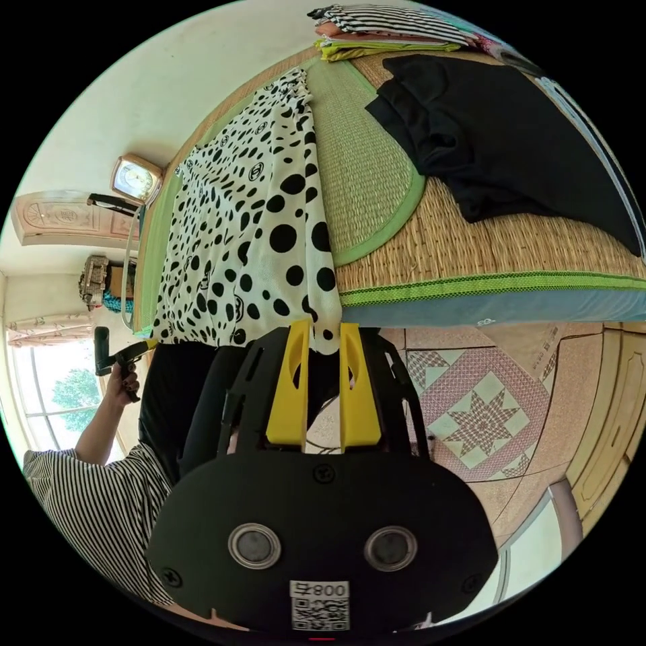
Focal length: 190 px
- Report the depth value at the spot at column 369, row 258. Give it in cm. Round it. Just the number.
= 14
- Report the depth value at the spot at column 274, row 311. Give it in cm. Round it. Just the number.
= 18
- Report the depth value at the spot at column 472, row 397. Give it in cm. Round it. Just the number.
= 48
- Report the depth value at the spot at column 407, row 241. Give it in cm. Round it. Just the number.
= 13
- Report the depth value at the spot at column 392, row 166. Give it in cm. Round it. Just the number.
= 13
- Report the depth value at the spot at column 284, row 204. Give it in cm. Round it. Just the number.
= 16
